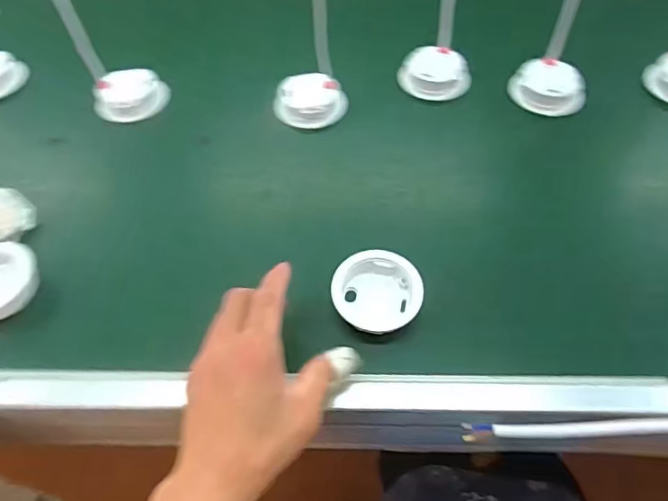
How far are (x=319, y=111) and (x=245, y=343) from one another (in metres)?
0.304

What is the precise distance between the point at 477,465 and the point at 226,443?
45.9 centimetres

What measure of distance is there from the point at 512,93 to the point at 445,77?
0.076 m

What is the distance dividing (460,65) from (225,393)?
44.2 centimetres

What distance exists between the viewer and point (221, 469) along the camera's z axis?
0.307m

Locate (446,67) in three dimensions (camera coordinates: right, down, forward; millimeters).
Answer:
(125, -204, 579)

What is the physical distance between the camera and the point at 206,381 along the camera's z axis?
13.22 inches

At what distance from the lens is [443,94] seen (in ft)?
1.891

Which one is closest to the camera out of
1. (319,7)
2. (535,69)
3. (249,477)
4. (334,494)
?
(249,477)

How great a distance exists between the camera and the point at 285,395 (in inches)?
13.29

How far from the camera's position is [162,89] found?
0.598 meters

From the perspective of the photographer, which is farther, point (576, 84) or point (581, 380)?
point (576, 84)

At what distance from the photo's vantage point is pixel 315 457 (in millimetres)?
1030

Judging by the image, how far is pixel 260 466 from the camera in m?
0.311

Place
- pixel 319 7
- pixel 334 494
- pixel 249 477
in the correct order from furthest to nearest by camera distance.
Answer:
pixel 334 494
pixel 319 7
pixel 249 477

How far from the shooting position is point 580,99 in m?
0.554

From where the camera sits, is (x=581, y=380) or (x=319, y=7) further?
(x=319, y=7)

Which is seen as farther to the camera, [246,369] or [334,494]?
[334,494]

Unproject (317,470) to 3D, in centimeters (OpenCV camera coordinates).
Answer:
(-3.0, 42.1, 103.2)

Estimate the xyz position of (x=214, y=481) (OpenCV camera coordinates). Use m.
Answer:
(-0.067, 0.130, 0.305)

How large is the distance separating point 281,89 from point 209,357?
332mm

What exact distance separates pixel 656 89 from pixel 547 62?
0.399 ft

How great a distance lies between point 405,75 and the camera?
583 millimetres
